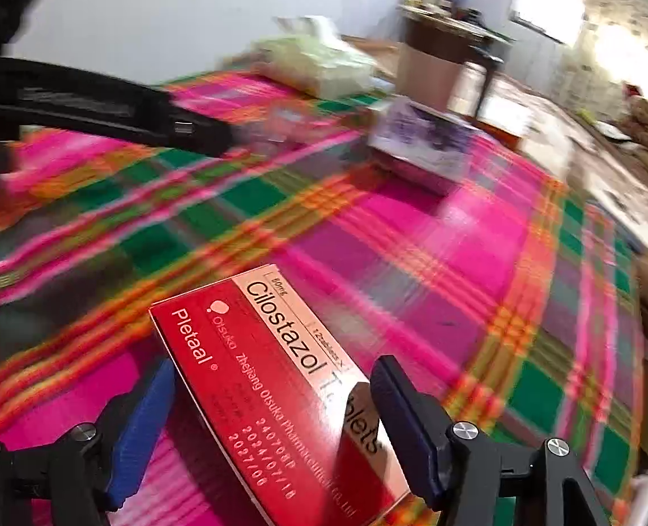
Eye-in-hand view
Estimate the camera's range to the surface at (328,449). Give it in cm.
10.2 cm
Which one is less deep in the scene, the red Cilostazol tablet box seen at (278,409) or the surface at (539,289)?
the red Cilostazol tablet box seen at (278,409)
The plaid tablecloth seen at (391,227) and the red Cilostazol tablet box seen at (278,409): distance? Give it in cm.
15.0 cm
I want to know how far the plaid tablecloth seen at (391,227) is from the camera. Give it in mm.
226 mm
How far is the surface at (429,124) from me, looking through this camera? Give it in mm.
236 mm
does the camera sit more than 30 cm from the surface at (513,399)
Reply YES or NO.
NO
